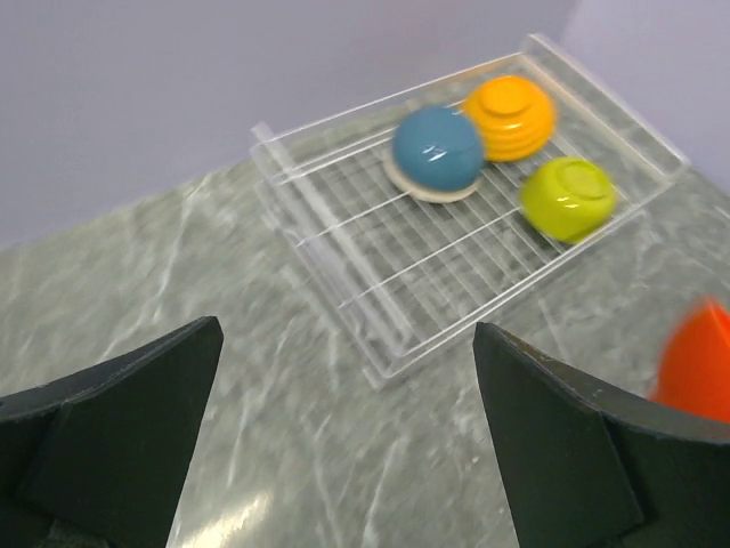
The segment joining the lime green bowl near x=568, y=196 and the yellow-orange ribbed bowl near x=513, y=114 has a length of 0.121m.
The true width of the lime green bowl near x=568, y=196 is 0.100m.
